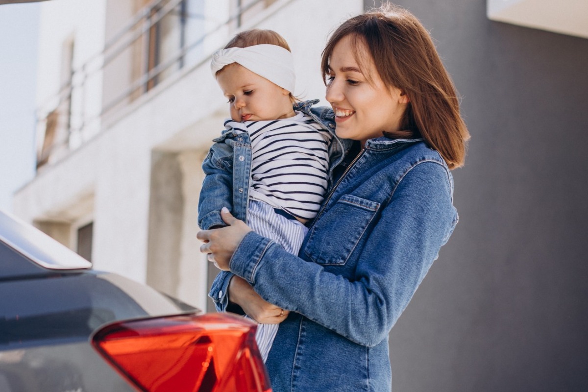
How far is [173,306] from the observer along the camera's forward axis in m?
1.25

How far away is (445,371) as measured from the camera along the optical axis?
4441mm

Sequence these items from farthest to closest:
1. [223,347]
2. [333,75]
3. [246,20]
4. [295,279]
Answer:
[246,20] → [333,75] → [295,279] → [223,347]

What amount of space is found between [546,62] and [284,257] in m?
4.03

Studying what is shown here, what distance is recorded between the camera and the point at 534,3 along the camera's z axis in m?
4.59

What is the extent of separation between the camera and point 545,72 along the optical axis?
5035mm

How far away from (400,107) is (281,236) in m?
0.46

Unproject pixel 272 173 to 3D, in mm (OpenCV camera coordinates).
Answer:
(-60, -63, 1971)

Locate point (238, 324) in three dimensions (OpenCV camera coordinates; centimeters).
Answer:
(-9, 22, 122)

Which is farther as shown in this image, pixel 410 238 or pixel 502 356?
pixel 502 356

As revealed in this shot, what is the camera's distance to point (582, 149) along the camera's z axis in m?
5.11

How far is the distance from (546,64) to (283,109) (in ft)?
11.3

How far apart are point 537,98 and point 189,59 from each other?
5.61m

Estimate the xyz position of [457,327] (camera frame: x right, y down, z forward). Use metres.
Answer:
(1.03, 0.83, 4.50)

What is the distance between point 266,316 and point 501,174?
11.3 ft

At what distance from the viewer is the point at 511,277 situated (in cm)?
470

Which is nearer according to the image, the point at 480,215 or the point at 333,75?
the point at 333,75

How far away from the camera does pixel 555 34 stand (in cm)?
509

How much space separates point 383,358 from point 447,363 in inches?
116

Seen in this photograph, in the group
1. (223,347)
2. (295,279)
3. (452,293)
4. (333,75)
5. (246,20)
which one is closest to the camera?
(223,347)

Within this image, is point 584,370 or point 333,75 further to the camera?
point 584,370

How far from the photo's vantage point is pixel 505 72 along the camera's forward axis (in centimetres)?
487

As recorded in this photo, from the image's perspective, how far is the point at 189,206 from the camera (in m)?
7.28
